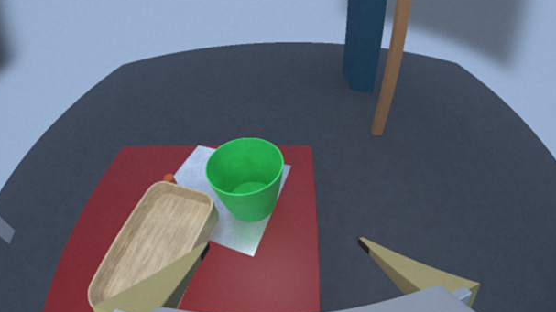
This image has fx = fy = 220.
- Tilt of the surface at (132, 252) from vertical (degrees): 90
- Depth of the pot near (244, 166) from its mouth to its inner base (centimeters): 14
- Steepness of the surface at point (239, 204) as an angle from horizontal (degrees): 82
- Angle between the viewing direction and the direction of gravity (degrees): 46
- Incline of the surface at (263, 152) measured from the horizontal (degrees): 83
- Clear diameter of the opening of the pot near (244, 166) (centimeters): 16
